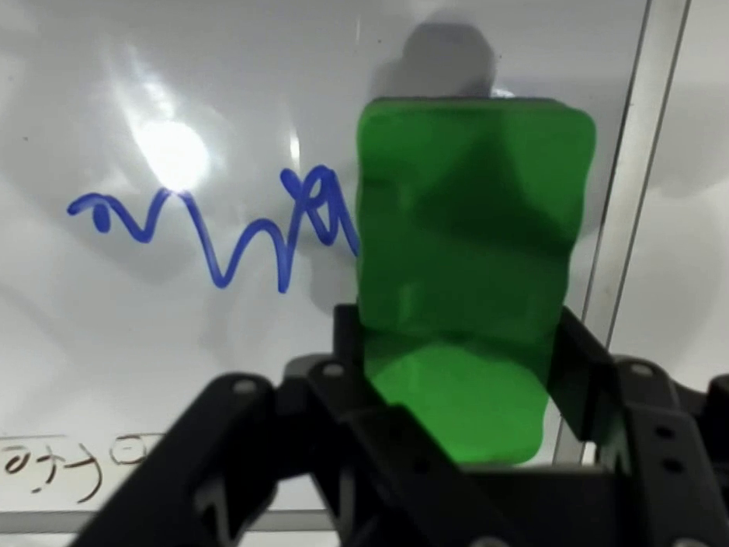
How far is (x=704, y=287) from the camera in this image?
235mm

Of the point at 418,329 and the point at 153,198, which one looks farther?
the point at 153,198

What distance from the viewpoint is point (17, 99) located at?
192 millimetres

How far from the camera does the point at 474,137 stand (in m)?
0.14

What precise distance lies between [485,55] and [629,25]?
0.05 metres

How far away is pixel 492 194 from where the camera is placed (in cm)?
14.5

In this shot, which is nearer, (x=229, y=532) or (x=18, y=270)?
(x=229, y=532)

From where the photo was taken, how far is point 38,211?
21.0cm

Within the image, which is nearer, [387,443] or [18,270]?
[387,443]

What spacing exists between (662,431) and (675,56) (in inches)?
5.76

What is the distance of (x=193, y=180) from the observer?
0.679ft

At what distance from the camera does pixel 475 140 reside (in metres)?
0.14

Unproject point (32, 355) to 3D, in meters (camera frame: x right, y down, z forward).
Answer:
(-0.142, 0.035, 0.238)

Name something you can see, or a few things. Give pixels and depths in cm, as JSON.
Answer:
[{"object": "blue scribble", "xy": [222, 281], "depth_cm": 22.6}, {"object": "eraser", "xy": [471, 220], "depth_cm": 14.7}]

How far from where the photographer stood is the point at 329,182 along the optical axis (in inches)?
8.22

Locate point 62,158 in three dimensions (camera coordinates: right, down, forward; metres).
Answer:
(-0.109, -0.041, 0.202)

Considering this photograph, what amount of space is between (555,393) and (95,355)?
18.6cm

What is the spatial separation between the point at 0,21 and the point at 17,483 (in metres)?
0.21
